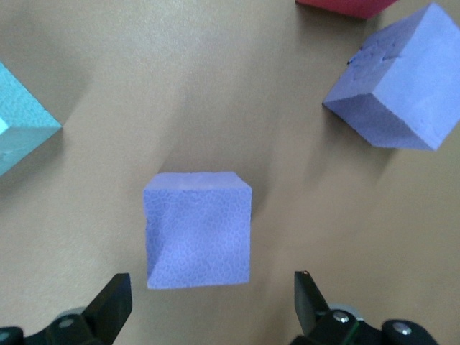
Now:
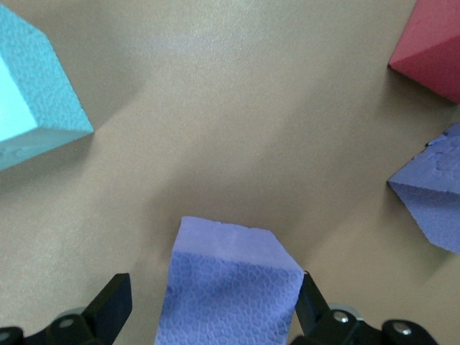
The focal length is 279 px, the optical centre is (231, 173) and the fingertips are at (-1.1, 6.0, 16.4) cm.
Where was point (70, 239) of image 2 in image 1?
[72, 220]
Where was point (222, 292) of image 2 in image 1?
[189, 215]
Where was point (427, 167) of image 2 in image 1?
[347, 81]
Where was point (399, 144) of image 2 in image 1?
[324, 69]
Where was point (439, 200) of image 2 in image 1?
[357, 105]
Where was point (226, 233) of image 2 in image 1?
[192, 177]
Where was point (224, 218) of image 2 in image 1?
[193, 170]
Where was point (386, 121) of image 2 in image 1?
[307, 52]
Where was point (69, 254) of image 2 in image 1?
[75, 233]
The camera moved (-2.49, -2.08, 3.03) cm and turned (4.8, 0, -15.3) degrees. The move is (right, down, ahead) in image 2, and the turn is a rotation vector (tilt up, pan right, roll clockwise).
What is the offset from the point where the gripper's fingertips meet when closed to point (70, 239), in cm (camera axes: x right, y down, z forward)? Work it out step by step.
In image 1: (72, 220)
Lens distortion: small
With the camera's turn undone = (72, 220) rotated by (-4.8, 0, 15.3) degrees = (60, 200)
Disparity in y = 200 - 239 = -39 px
Pixels from centre = 200 - 173 = 27 px
Depth = (focal length · move down - pixels from centre · move ahead) / disparity = (279 · (-2.08) - 27 · 3.03) / (-39) = (-580.32 - 81.81) / (-39) = -662.13 / (-39) = 17.0 cm
Right of the camera = (x - centre x) · depth / focal length = (70 - 231) · 17.0 / 279 = -9.8 cm
Down from the camera = (y - centre y) · depth / focal length = (239 - 173) · 17.0 / 279 = 4.0 cm
From the fingertips = (right, down, depth) - fingertips = (-9.8, 4.0, 17.0) - (-1.1, 6.0, 16.4) = (-8.7, -2.0, 0.6) cm
Would closing now pinch that exact spot? no
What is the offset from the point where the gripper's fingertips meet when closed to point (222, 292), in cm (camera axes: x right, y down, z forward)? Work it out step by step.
In image 1: (189, 215)
Lens distortion: small
With the camera's turn undone = (189, 215) rotated by (-4.8, 0, 15.3) degrees = (176, 226)
Disparity in y = 226 - 292 = -66 px
Pixels from centre = 226 - 173 = 53 px
Depth = (focal length · move down - pixels from centre · move ahead) / disparity = (279 · (-2.08) - 53 · 3.03) / (-66) = (-580.32 - 160.59) / (-66) = -740.91 / (-66) = 11.2 cm
Right of the camera = (x - centre x) · depth / focal length = (222 - 231) · 11.2 / 279 = -0.4 cm
Down from the camera = (y - centre y) · depth / focal length = (292 - 173) · 11.2 / 279 = 4.8 cm
From the fingertips = (right, down, depth) - fingertips = (-0.4, 4.8, 11.2) - (-1.1, 6.0, 16.4) = (0.7, -1.2, -5.2) cm
Would closing now pinch that exact spot? no
